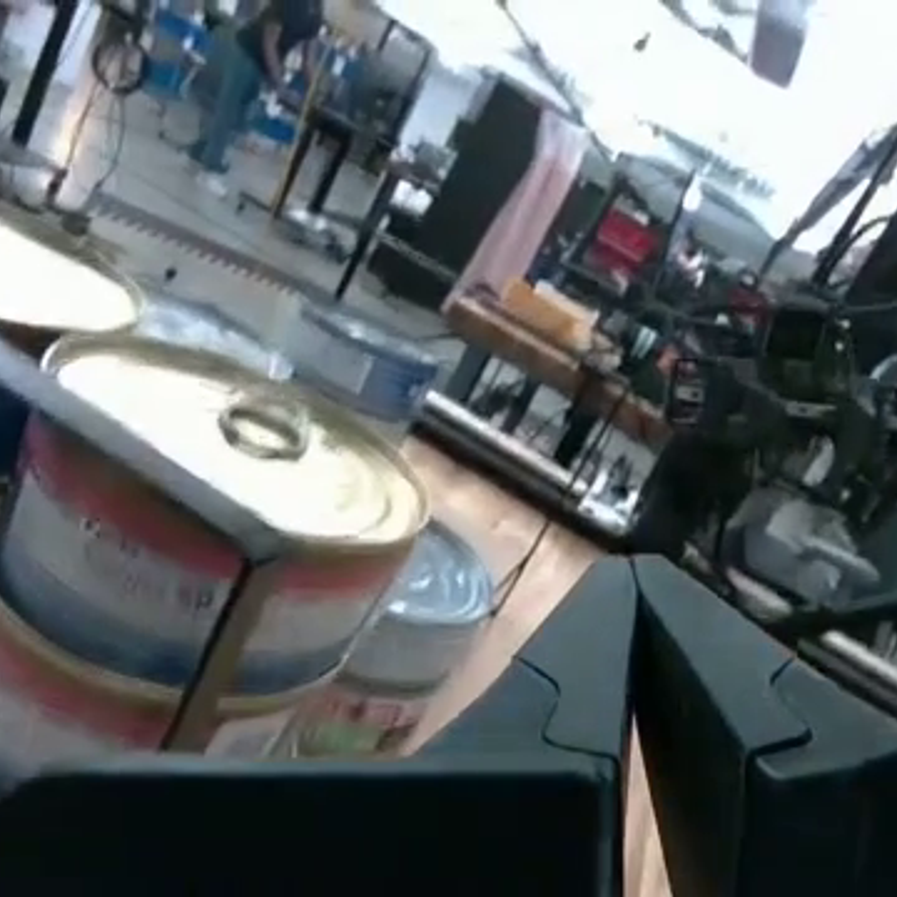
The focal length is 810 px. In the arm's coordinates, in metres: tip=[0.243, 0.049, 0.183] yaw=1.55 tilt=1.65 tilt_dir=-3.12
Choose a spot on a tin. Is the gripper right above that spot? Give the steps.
Tin: pixel (118, 571)
Where the gripper would land: (499, 825)
Offset right in the image ~ -0.074 m
Offset up in the image ~ 0.030 m
Image right, in the arm's axes = (cos(yaw), sin(yaw)) = (cos(1.55), sin(1.55)) = (0.021, 1.000)
Image up, in the arm's axes = (-sin(yaw), cos(yaw)) = (-1.000, 0.021)
Move = offset right * image right + offset up * image up = -0.074 * (0.021, 1.000) + 0.030 * (-1.000, 0.021) = (-0.032, -0.073) m
Target = tip + move = (0.243, 0.049) + (-0.032, -0.073) = (0.211, -0.024) m
Length of the move = sqrt((-0.032)**2 + (-0.073)**2) = 0.080 m
Lined up (within 0.02 m)? 0.080 >= 0.02, so no
